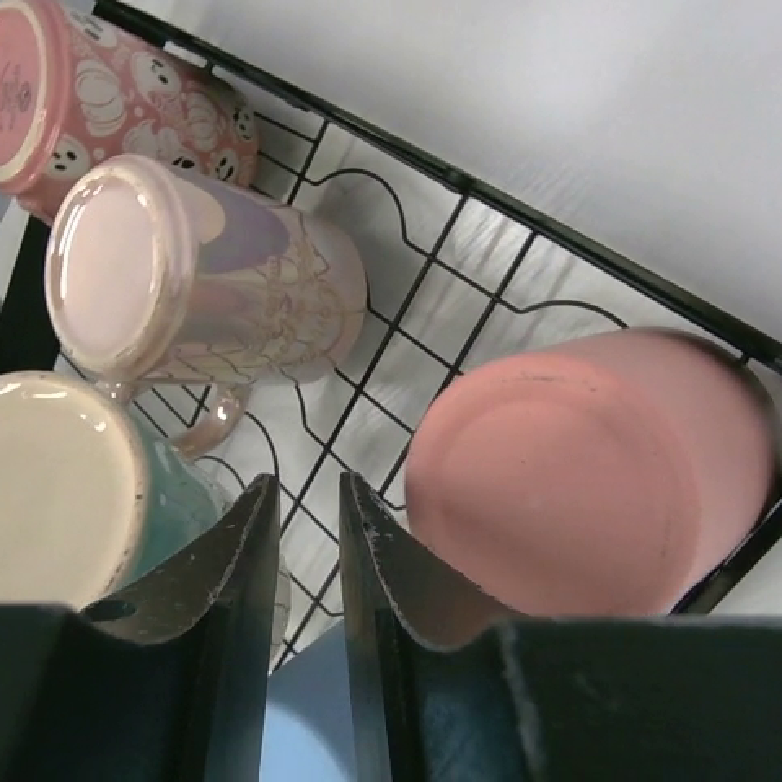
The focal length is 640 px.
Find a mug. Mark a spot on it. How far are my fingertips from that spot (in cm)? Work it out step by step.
Where the fingertips would meet: at (308, 483), depth ~ 14.9 cm
Mug: at (184, 277), depth ~ 21.4 cm
Ahead = object depth - fingertip depth = 21.4 - 14.9 = 6.5 cm
Right of the fingertips ~ -4.3 cm
Down from the fingertips ~ -6.0 cm
Distance = sqrt(ahead**2 + right**2 + down**2) = sqrt(6.5**2 + (-4.3)**2 + (-6.0)**2) = 9.8 cm
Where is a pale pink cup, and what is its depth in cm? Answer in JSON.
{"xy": [587, 473], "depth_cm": 12.2}
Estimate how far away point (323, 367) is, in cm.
30.8
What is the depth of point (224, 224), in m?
0.231
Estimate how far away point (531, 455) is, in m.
0.129
